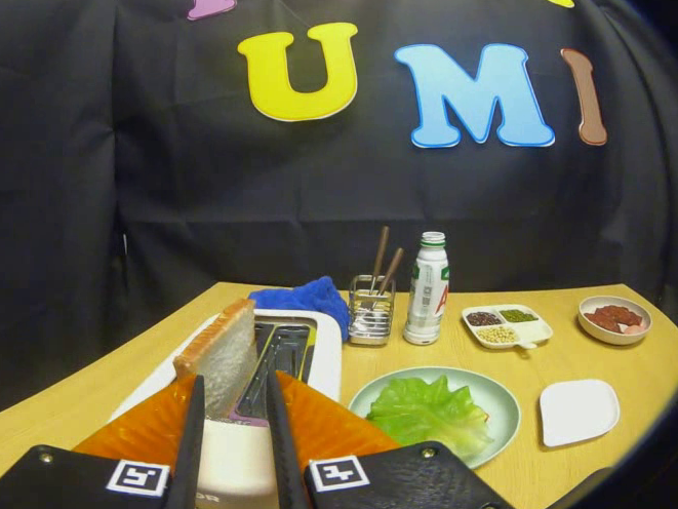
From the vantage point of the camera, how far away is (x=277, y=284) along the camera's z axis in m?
0.844

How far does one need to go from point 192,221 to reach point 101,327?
502mm

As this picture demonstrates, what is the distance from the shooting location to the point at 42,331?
613 mm

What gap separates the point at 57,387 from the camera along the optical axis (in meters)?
0.328

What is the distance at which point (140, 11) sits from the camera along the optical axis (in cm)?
65.7

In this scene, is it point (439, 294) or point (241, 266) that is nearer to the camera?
point (439, 294)

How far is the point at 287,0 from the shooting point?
0.653m

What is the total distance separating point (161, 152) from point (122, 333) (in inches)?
27.37

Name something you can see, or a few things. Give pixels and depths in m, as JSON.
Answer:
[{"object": "small square black-and-white marker", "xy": [137, 476], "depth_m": 0.051}]

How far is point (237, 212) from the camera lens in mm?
811

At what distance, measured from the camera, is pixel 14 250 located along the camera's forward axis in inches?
20.58

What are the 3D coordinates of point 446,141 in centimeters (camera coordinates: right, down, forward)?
(26.2, -28.2, 70.1)

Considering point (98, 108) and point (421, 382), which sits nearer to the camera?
point (421, 382)

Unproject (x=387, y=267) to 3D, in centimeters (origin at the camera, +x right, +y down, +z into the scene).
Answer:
(11.4, 3.4, 78.2)

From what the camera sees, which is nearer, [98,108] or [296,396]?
[296,396]

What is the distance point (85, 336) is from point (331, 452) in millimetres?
1027

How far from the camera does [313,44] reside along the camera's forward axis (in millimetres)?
684

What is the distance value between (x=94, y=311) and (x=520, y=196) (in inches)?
47.90
